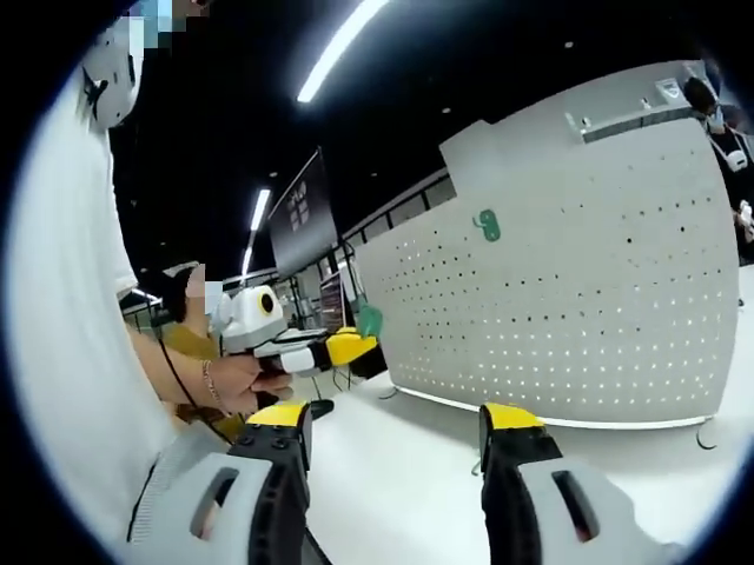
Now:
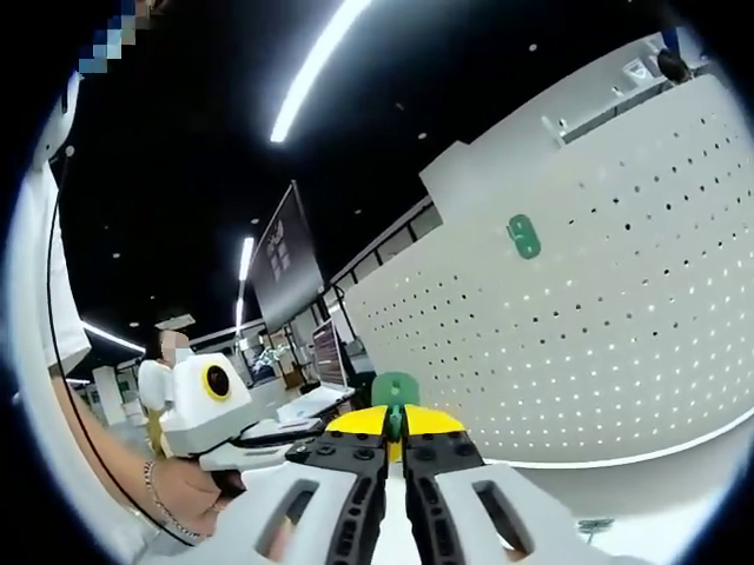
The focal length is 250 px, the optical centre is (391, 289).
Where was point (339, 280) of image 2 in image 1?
[350, 238]
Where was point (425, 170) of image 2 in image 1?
[446, 142]
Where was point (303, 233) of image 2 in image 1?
[323, 192]
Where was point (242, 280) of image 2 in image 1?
[253, 231]
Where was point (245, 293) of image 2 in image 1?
[255, 244]
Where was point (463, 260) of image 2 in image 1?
[446, 235]
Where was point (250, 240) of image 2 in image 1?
[265, 193]
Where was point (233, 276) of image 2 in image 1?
[245, 227]
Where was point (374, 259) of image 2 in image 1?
[384, 222]
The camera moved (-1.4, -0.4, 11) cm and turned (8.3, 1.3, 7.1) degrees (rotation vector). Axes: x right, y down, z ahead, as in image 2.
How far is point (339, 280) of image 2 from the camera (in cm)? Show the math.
Same point in image 1: (350, 238)
Lens distortion: small
With the camera's turn undone = (350, 238) rotated by (-8.3, -1.3, -7.1) degrees = (341, 280)
Parallax in x = 341 - 339 = 2 px, too small to triangulate
Estimated depth ≈ 554.4 cm
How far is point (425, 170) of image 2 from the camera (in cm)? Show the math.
Same point in image 1: (446, 142)
Lens distortion: too large to triangulate
Estimated depth ≈ 294.3 cm
